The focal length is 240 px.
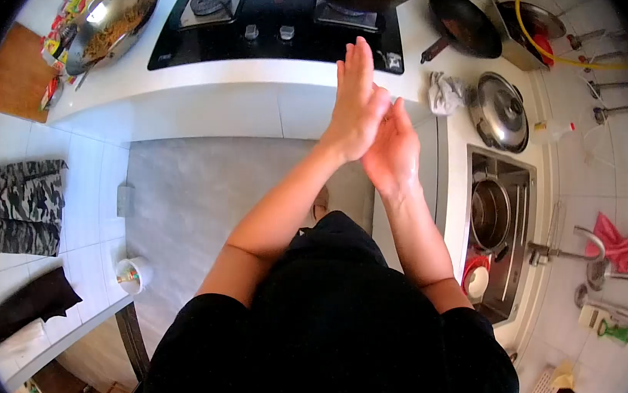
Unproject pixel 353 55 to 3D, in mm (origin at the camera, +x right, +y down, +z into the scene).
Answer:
(49, -180, 257)

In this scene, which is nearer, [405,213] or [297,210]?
[405,213]

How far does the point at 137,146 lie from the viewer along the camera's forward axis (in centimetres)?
125.6

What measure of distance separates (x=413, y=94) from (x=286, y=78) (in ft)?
1.13

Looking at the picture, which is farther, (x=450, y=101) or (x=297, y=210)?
(x=450, y=101)

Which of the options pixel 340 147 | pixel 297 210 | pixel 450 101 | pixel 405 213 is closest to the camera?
pixel 340 147

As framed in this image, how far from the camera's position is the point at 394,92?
56.6 cm

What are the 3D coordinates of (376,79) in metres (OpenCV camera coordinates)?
(0.167, -0.318, 0.563)

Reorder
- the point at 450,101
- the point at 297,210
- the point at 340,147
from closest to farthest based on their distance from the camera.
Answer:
the point at 340,147
the point at 297,210
the point at 450,101

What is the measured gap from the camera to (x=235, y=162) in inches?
49.86

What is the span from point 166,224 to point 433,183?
1.43 m

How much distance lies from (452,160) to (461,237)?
22.3 cm

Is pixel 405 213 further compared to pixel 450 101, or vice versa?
pixel 450 101

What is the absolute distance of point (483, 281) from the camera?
0.74 m

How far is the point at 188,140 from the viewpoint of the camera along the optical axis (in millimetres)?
1261

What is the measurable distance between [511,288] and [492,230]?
269 millimetres

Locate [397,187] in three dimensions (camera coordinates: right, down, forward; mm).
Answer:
(103, -12, 277)

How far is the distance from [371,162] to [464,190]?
0.46 m

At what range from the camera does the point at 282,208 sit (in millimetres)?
314

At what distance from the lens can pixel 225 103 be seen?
1.11 metres

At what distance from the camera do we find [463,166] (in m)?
0.58

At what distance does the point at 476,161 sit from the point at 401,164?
2.109 feet

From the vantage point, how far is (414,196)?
0.28 metres
